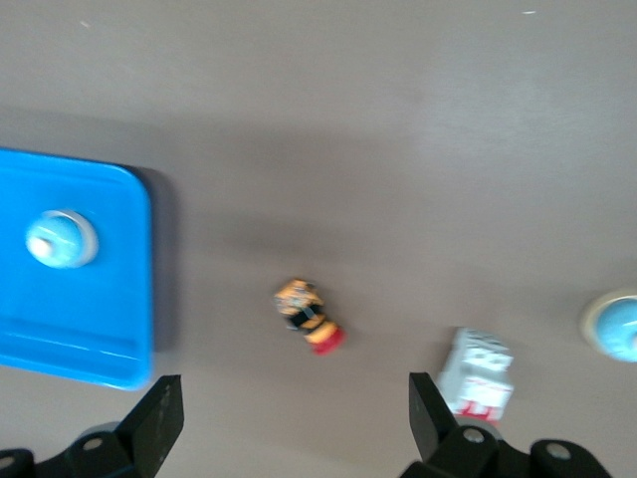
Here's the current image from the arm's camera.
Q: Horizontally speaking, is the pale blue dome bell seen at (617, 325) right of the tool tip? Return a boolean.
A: True
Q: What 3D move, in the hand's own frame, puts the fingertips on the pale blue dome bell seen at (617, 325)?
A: Right: 27.8cm / down: 3.6cm / forward: 17.2cm
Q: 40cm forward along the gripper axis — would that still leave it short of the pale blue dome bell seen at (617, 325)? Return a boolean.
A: False
